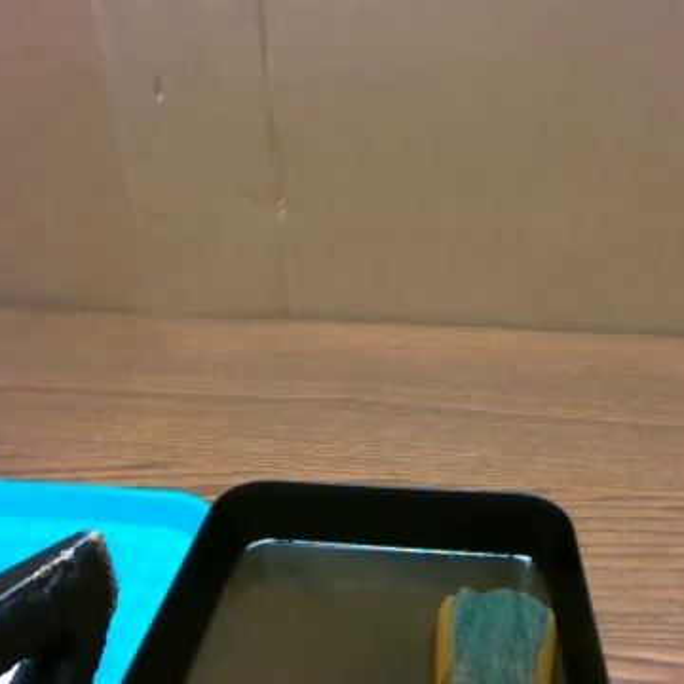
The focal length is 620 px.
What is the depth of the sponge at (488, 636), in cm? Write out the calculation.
True size: about 5.1 cm
Edge pixels: (437, 636), (553, 636)
Size in pixels = 553 - 437 = 116 px
Distance from the camera = focal length * true size / size in pixels = 620 * 5.1 / 116 = 27.3 cm
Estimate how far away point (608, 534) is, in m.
0.369
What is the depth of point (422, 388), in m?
0.525
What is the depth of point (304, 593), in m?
0.319
